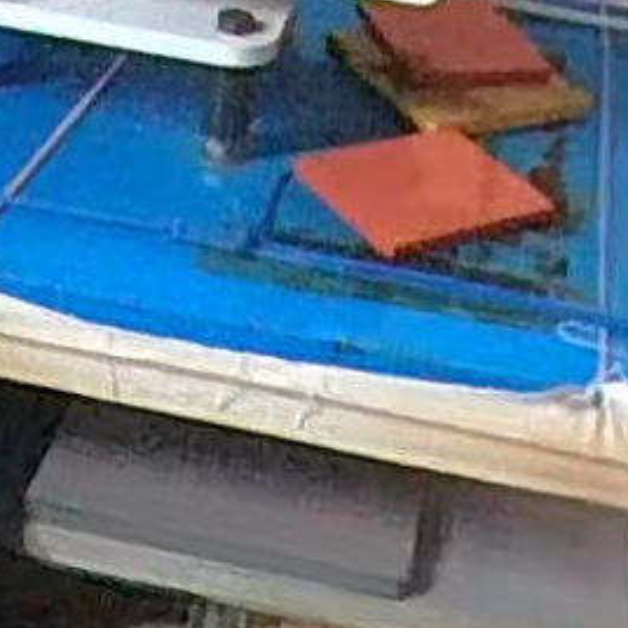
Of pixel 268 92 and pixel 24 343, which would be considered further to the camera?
pixel 268 92

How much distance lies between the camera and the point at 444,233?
636 millimetres

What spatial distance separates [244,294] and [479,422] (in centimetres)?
10.4

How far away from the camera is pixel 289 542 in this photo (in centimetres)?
65.0

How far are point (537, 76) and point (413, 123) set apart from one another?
8.6 cm

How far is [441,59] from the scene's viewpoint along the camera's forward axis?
74.1cm

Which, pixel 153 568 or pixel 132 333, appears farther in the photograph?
pixel 153 568

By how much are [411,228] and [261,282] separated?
0.266 feet

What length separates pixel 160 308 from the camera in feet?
1.861

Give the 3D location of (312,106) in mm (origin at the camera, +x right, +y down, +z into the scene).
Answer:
(0, -102, 706)

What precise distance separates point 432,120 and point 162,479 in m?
0.219

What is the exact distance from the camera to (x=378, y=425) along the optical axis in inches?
22.98

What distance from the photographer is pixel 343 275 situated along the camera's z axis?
0.595 meters

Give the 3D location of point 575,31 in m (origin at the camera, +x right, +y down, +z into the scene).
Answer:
(0.152, -0.164, 0.843)

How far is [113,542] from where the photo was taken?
65.3 cm

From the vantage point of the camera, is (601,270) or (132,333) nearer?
(132,333)

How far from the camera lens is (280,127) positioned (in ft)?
2.250

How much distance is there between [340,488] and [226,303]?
0.420 ft

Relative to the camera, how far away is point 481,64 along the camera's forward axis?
0.750 m

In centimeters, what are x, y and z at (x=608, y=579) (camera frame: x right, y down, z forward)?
(12.7, 11.4, 64.8)

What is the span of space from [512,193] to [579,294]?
7.2 centimetres
